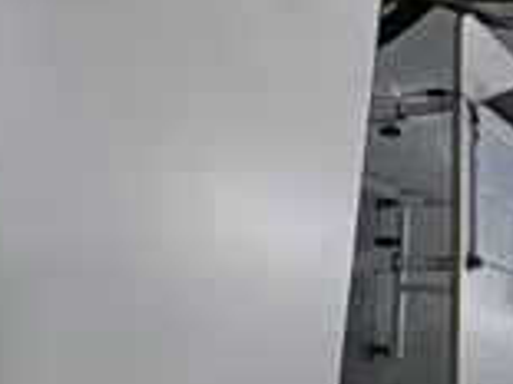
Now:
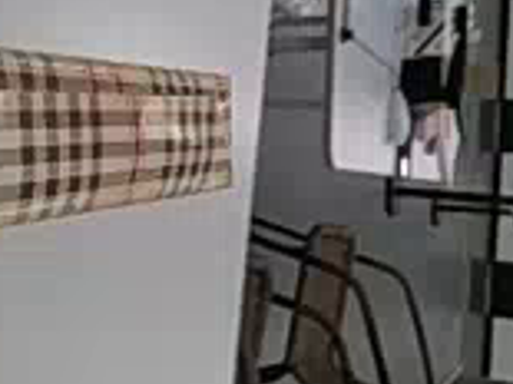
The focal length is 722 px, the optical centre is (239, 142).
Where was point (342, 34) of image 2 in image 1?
[469, 263]
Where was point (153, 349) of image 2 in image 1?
out of view
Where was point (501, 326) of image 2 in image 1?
out of view
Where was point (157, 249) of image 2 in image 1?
out of view
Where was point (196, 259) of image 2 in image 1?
out of view
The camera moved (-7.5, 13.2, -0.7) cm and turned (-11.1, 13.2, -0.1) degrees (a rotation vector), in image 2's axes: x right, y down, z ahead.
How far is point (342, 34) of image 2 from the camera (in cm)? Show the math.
In image 1: (469, 263)
Lens distortion: small
Corrected for the turn = (469, 263) rotated by (11.1, -13.2, 0.1) degrees = (293, 119)
Parallax in y = 119 − 34 = 85 px
Pixels from centre = 119 − 142 = -23 px
Depth = (focal length × move down − pixels from centre × move ahead) / parallax = (722 × 13.2 − (-23) × (-0.7)) / 85 = (9530.4 − 16.1) / 85 = 9514.3 / 85 = 111.9 cm
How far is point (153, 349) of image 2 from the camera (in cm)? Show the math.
In image 1: out of view, so can't triangulate
Estimated depth ≈ 43.7 cm
